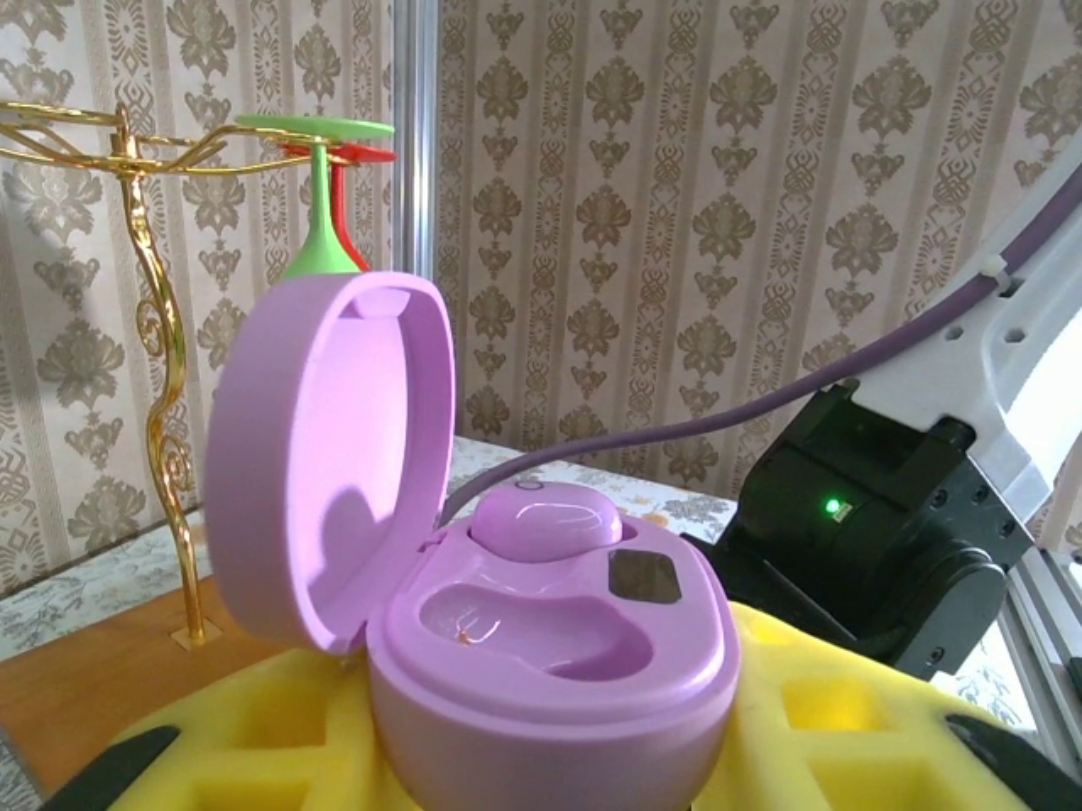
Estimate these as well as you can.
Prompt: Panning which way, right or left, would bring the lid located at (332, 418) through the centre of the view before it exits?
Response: left

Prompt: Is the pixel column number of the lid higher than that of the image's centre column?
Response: no

